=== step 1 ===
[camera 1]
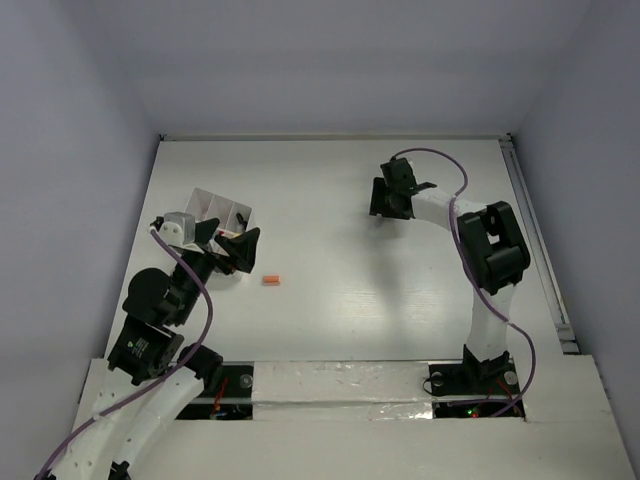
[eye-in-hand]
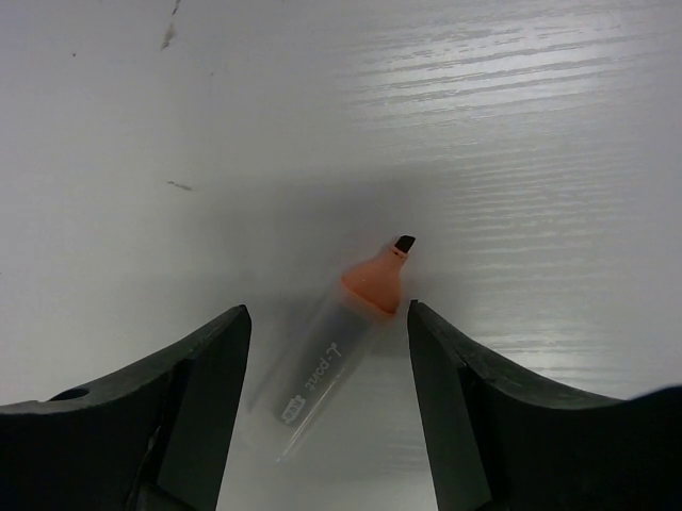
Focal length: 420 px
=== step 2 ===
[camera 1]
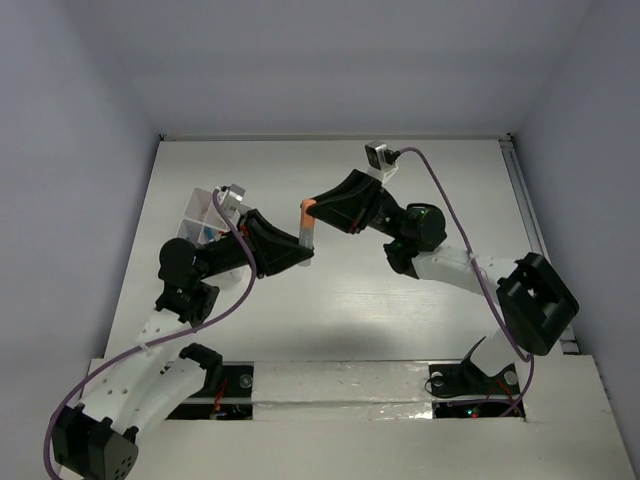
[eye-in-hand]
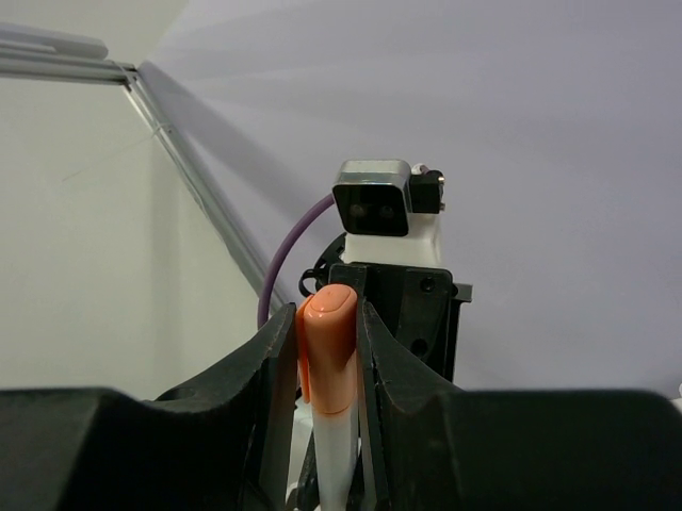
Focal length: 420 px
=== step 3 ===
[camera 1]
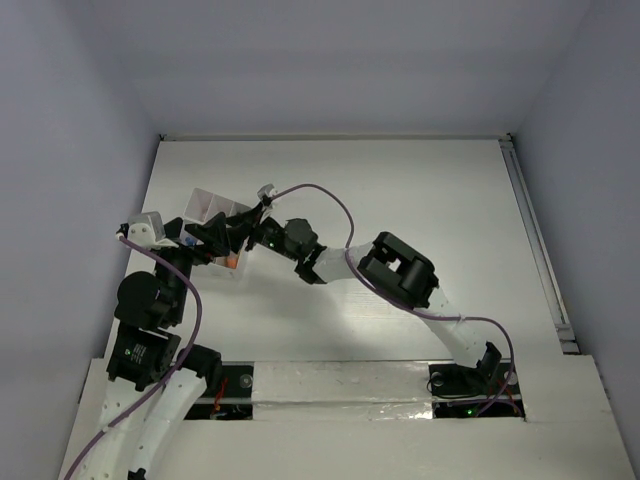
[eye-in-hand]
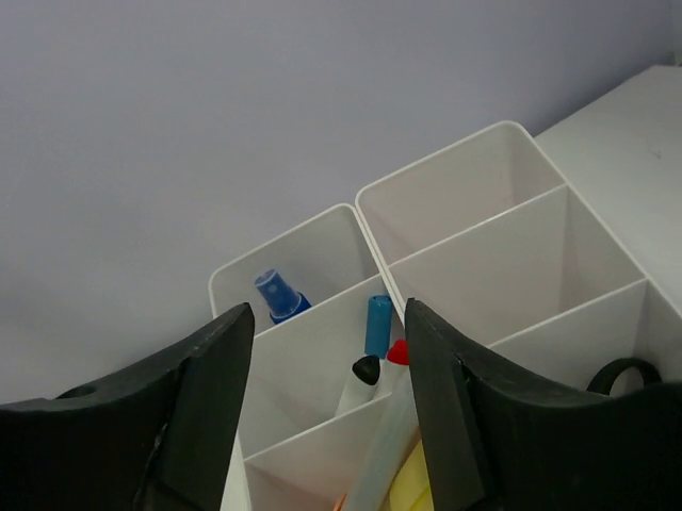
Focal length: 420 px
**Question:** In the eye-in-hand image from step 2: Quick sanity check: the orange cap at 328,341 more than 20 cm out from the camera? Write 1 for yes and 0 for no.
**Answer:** 0

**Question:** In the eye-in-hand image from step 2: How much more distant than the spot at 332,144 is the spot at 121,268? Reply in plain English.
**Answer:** The spot at 121,268 is farther by 25.4 cm.

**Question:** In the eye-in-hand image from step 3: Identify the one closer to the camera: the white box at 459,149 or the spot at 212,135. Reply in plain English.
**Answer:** Looks like the white box at 459,149.

